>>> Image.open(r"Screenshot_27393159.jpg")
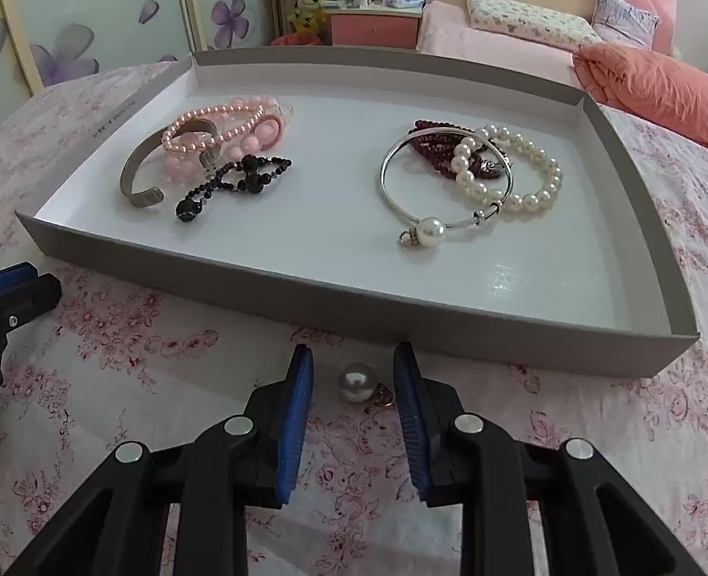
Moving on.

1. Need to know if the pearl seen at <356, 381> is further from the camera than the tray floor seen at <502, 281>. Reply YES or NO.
NO
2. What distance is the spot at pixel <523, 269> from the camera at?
15.2 cm
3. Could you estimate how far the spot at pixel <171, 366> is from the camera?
12.9 cm
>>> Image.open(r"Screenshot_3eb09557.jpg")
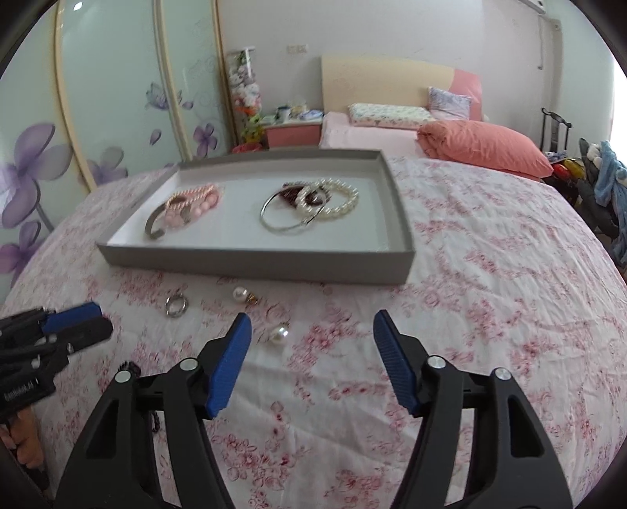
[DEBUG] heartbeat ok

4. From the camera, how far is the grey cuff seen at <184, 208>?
24.9 cm
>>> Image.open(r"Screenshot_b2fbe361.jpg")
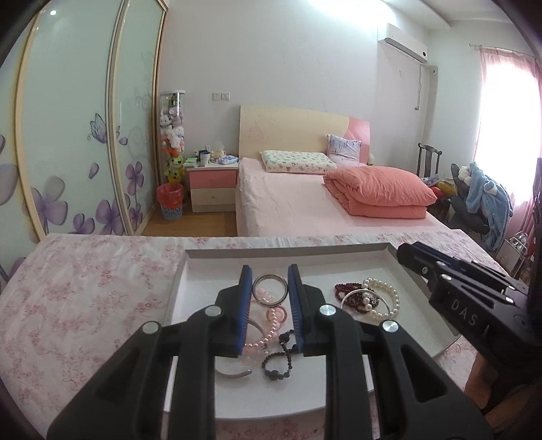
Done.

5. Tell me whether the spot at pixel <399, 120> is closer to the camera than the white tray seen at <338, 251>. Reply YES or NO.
NO
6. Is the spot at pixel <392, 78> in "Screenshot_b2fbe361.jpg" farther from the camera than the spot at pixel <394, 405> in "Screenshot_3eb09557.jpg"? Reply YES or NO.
YES
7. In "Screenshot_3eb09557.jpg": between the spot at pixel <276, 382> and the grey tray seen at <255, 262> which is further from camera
the grey tray seen at <255, 262>
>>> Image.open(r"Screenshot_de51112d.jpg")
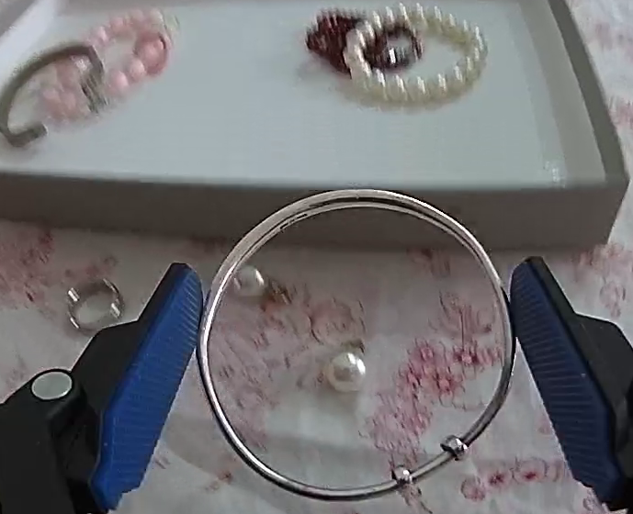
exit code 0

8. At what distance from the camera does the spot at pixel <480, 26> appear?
27.4 cm
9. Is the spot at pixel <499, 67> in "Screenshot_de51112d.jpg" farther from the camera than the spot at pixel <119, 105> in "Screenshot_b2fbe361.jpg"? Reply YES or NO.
NO
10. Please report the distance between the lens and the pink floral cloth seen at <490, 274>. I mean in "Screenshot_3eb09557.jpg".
17.5 cm
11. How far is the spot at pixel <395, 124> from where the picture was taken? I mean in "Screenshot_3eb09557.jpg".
146.9 cm
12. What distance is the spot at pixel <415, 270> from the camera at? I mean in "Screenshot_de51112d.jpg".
19.3 cm
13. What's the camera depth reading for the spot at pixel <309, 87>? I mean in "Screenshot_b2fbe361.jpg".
184.1 cm
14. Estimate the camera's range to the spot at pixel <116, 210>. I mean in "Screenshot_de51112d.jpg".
20.2 cm
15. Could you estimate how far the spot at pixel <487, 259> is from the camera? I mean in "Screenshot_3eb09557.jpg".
18.8 cm
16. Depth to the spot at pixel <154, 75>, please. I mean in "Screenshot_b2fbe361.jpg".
144.0 cm
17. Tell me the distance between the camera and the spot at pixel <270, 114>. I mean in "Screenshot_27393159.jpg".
21.0 cm
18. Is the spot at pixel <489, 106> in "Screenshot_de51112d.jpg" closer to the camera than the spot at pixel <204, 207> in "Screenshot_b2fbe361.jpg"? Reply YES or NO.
YES
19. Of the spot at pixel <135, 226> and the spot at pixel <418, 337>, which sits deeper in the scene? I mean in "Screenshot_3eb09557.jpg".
the spot at pixel <135, 226>
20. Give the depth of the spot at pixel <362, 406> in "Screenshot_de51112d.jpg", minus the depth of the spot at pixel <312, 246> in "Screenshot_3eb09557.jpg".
-4.7 cm
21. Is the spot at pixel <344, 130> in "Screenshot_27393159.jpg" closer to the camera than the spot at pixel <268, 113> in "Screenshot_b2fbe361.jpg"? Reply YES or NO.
YES
